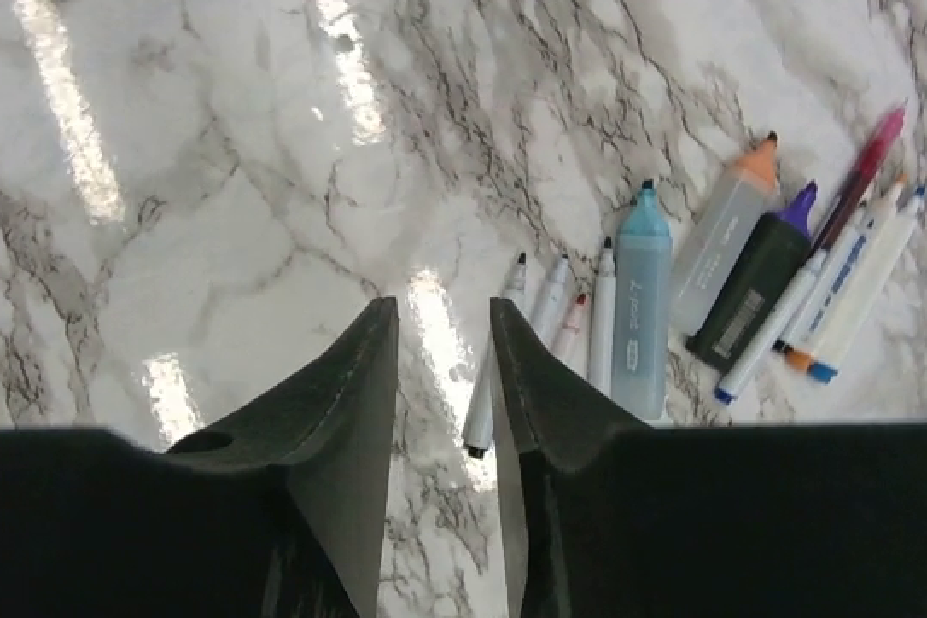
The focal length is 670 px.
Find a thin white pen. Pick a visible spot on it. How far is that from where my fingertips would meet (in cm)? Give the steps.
Where the fingertips would meet: at (443, 314), depth ≈ 14.9 cm
Thin white pen: at (798, 291), depth ≈ 30.4 cm
Ahead = object depth − fingertip depth = 30.4 − 14.9 = 15.5 cm
Right of the fingertips ≈ 15.5 cm
Down from the fingertips ≈ 1.0 cm
Total distance = √(ahead² + right² + down²) = √(15.5² + 15.5² + 1.0²) = 21.9 cm
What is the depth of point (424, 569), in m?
0.281
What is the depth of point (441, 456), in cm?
28.4
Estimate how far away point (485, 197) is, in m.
0.290
